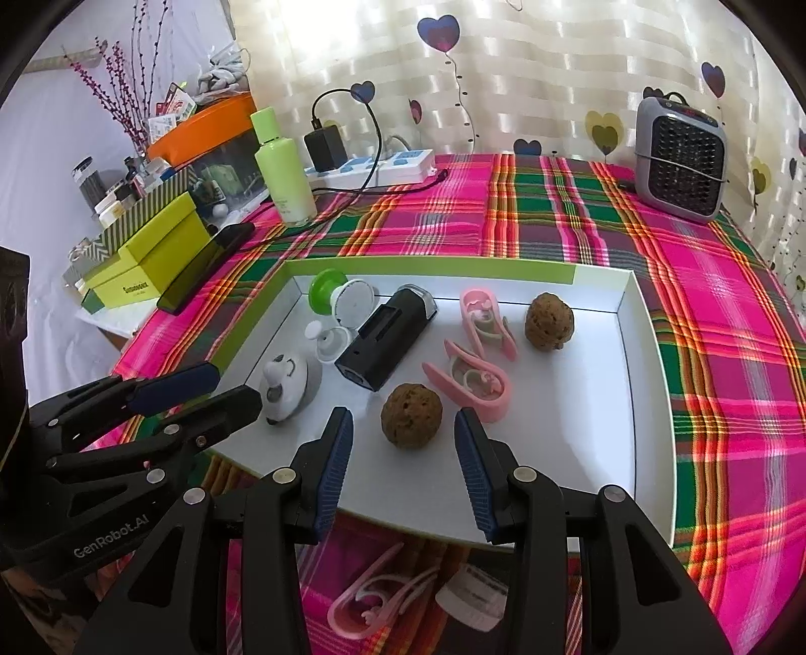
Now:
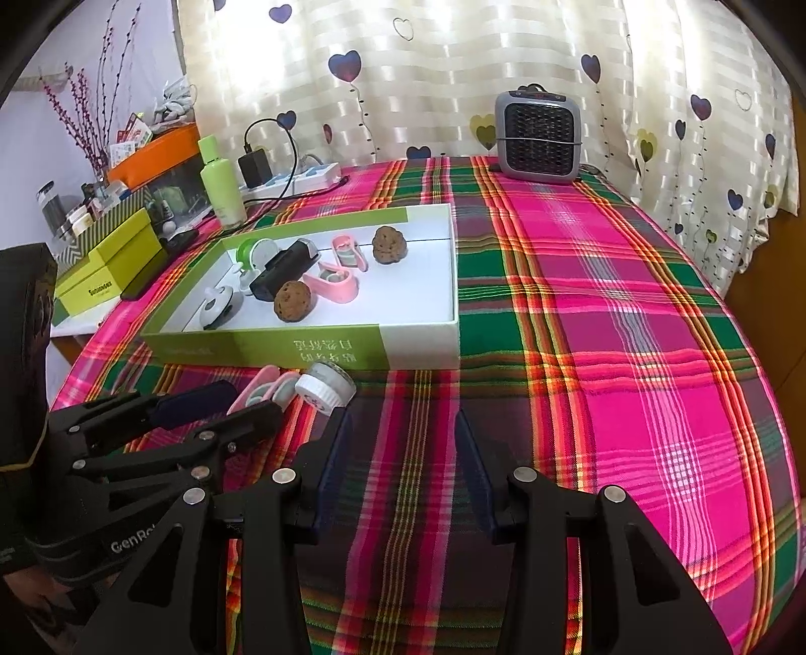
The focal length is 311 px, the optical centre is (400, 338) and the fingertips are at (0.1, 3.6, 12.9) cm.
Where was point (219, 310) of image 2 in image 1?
[290, 403]
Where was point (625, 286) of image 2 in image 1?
[777, 410]
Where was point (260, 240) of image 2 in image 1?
[349, 280]
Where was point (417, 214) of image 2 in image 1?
[586, 276]
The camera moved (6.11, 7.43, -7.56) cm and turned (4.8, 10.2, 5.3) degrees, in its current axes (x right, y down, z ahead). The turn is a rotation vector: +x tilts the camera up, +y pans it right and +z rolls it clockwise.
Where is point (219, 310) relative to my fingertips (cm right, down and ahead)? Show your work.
Same point in image 1: (290, 403)
Lens distortion: large, but it has little effect on this depth
With the camera's turn undone = (290, 403) rotated by (-4.8, -10.2, -5.3) degrees = (228, 451)
Disparity in y = 451 - 310 = 141 px
Pixels from centre = 451 - 338 = 113 px
Depth = (focal length * move down - pixels from centre * move ahead) / disparity = (311 * 7.43 - 113 * (-7.56)) / 141 = (2310.73 - (-854.28)) / 141 = 3165.01 / 141 = 22.4 cm
Right of the camera ~ -14.9 cm
Down from the camera ~ -2.3 cm
From the fingertips = (right, down, depth) - fingertips = (-14.9, -2.3, 22.4) - (0.1, 3.6, 12.9) = (-15.0, -5.9, 9.5) cm
Between the fingers? no
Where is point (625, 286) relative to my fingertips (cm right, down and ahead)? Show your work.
Same point in image 1: (777, 410)
Lens distortion: too large to triangulate
Estimated depth ~ 19.2 cm
Right of the camera ~ 17.5 cm
Down from the camera ~ -4.0 cm
From the fingertips = (right, down, depth) - fingertips = (17.5, -4.0, 19.2) - (0.1, 3.6, 12.9) = (17.4, -7.6, 6.3) cm
Between the fingers? no
